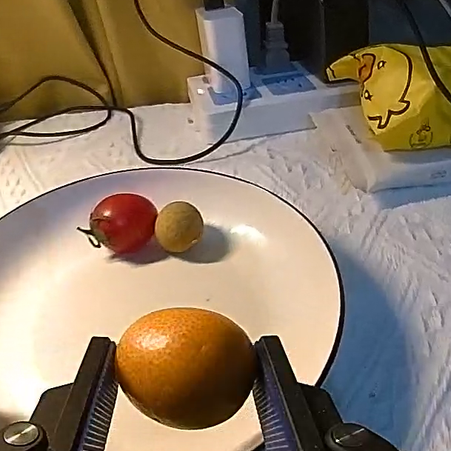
Operator: What's the actual width across the red cherry tomato in centimeters?
Robot: About 3.2 centimeters
Operator: How far is the power strip located at [282, 100] away from the red cherry tomato located at [125, 217] in centimeters?
Robot: About 15.2 centimeters
